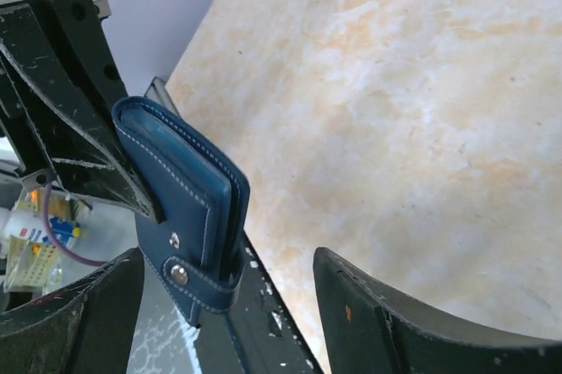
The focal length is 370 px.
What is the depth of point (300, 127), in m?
0.36
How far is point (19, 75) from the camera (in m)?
0.18
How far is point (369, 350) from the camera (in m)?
0.09
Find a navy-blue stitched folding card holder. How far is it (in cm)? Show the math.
Position in the image: (189, 245)
Edge pixels: (173, 114), (213, 312)
Apparent size = √((213 - 173)² + (312 - 114)²) = 202 px
Real size ≈ 8.9 cm
Depth = focal length · real size / apparent size = 370 · 8.9 / 202 = 16.3 cm
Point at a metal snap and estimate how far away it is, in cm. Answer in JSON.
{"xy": [179, 274], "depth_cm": 16.5}
